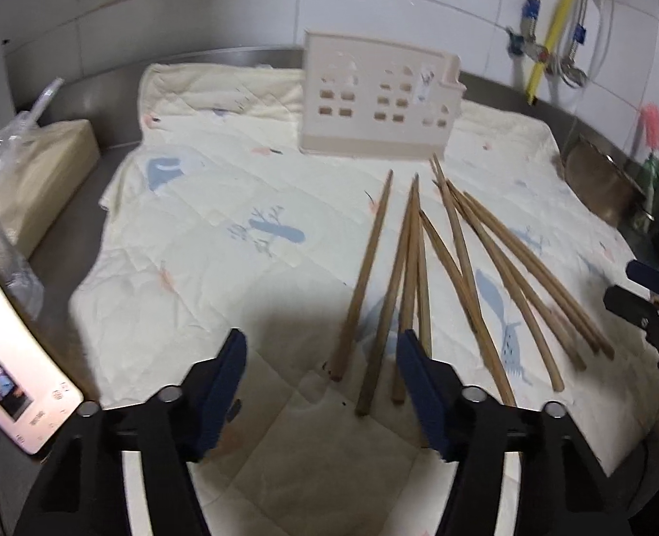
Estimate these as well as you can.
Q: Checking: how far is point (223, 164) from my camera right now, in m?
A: around 0.290 metres
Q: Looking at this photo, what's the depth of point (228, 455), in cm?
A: around 12.2 centimetres
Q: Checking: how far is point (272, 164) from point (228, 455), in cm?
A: around 27.1 centimetres
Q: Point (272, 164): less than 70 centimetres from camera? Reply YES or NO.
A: YES
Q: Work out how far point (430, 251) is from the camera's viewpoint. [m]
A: around 0.238 metres
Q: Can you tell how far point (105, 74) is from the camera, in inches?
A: around 10.1 inches
